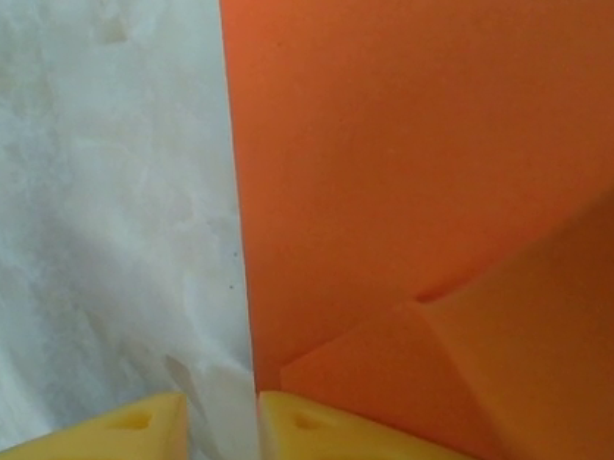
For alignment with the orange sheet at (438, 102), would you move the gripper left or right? From what I can see, right.
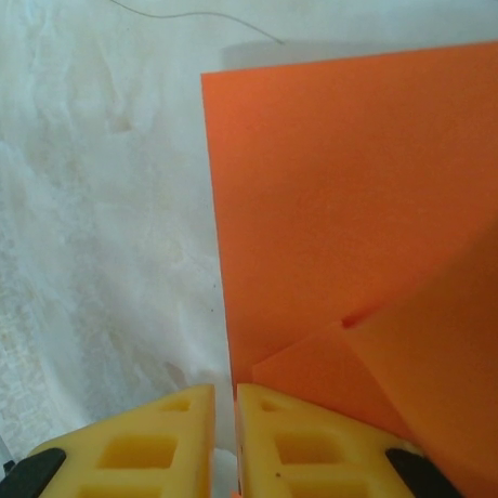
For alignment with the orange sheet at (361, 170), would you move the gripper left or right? From what I can see, right.
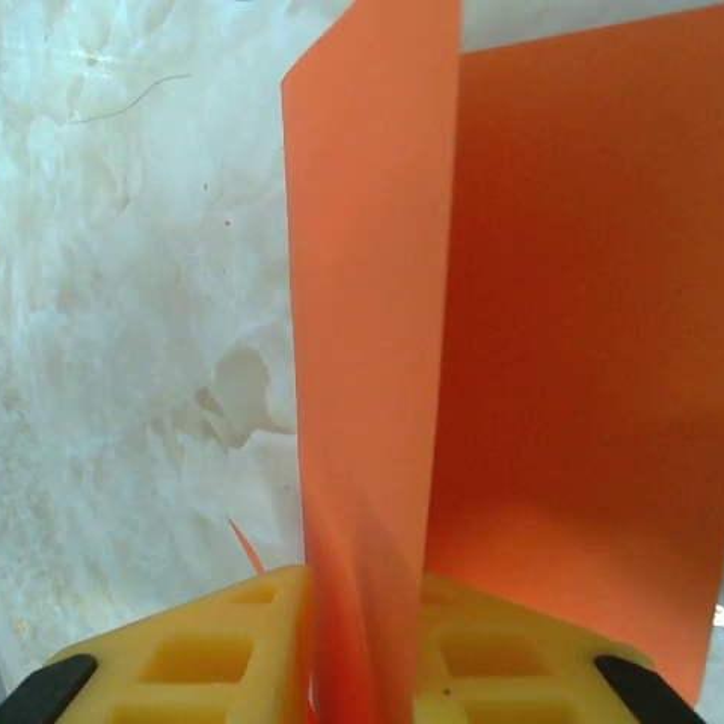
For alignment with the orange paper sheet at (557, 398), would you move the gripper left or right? From what I can see, right.
